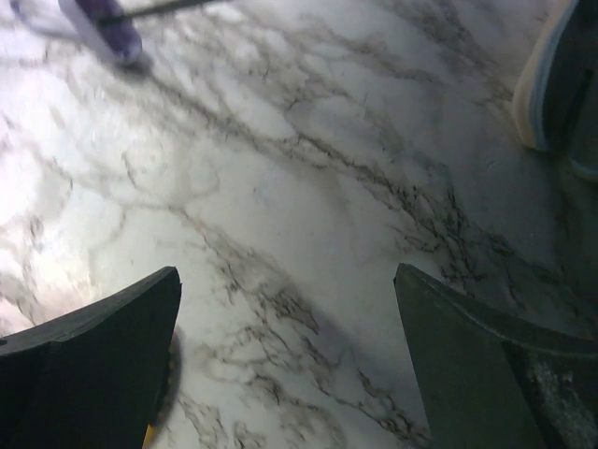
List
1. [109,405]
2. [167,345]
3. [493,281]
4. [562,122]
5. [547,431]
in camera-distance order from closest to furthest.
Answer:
1. [547,431]
2. [109,405]
3. [167,345]
4. [493,281]
5. [562,122]

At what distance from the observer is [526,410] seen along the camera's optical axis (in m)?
0.062

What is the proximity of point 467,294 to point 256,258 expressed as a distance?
163 mm

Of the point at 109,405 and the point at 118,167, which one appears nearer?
the point at 109,405

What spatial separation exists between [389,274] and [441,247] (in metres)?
0.048

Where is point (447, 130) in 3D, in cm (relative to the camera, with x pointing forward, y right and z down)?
(30.1, 12.0, -7.9)

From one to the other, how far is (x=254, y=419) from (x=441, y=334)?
18.8cm

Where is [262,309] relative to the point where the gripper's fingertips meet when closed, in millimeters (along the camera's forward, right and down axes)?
(106, -21, 38)

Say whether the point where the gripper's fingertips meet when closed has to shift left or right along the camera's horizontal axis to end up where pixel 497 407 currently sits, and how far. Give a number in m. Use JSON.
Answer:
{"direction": "right", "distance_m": 0.044}

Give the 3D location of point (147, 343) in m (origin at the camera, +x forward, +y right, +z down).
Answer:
(0.115, -0.049, 0.037)

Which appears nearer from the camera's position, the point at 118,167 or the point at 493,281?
the point at 118,167

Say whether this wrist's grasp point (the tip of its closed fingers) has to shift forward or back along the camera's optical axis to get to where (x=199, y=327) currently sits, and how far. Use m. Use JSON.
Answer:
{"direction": "forward", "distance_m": 0.098}

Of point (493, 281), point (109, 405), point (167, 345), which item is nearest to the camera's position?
point (109, 405)

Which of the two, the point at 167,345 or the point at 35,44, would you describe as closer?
the point at 167,345

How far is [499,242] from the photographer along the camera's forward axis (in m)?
0.290

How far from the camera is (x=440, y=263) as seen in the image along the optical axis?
28.0cm

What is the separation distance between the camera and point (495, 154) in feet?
0.996

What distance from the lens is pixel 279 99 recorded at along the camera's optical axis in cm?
28.4

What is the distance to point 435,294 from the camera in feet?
0.350

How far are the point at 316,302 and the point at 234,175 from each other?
10.9cm

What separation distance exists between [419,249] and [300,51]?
182 millimetres

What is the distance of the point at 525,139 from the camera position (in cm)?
29.2

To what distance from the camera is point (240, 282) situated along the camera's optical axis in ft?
0.841

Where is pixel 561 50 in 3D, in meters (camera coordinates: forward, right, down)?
(0.268, 0.192, -0.130)

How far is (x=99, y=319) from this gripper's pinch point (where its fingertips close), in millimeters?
73

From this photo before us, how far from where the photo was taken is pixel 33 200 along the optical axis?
0.246 meters

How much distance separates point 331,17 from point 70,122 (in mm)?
218
